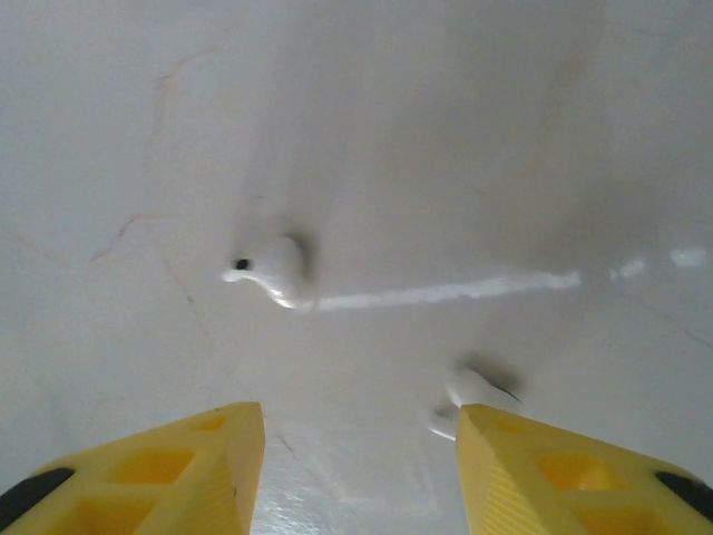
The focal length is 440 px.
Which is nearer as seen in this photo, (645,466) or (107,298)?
(645,466)

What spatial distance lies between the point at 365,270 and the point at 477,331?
3.8 centimetres

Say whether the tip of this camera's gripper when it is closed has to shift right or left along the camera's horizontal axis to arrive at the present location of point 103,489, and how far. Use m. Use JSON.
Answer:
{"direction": "left", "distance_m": 0.035}

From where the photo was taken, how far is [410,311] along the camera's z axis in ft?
0.445

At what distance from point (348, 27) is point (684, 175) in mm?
84

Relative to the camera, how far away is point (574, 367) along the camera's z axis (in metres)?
0.128

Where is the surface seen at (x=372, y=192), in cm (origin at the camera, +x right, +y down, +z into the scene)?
(0.5, -2.1, 12.1)

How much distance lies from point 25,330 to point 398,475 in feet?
0.618

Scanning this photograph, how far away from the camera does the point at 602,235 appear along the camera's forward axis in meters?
0.108

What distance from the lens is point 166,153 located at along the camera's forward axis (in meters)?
0.136

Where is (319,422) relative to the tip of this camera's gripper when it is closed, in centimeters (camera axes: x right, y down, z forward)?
(-1.5, 2.8, 8.1)

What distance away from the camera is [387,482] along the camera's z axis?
17.9 cm

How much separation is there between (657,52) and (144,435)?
0.402ft

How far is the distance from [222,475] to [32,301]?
0.590ft

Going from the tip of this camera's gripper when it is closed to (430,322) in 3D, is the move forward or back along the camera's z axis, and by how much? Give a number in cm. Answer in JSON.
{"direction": "forward", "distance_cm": 4.2}

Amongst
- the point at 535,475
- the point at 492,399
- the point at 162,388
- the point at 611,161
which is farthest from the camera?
the point at 162,388

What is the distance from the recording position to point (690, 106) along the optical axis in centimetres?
9.1

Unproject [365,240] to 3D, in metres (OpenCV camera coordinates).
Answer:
(0.003, -0.008, 0.129)

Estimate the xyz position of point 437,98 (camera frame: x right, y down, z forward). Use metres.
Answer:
(0.020, -0.041, 0.105)

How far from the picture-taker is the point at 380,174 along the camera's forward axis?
0.118m

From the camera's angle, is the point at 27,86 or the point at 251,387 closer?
the point at 27,86

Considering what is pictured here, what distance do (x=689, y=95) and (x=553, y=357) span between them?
0.074 meters

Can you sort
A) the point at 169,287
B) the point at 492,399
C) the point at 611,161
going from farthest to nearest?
1. the point at 169,287
2. the point at 492,399
3. the point at 611,161

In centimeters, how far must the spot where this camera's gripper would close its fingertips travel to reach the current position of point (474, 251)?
5.6

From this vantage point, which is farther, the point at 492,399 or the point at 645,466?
the point at 492,399

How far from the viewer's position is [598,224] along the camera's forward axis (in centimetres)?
10.7

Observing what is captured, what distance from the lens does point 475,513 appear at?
8.2 centimetres
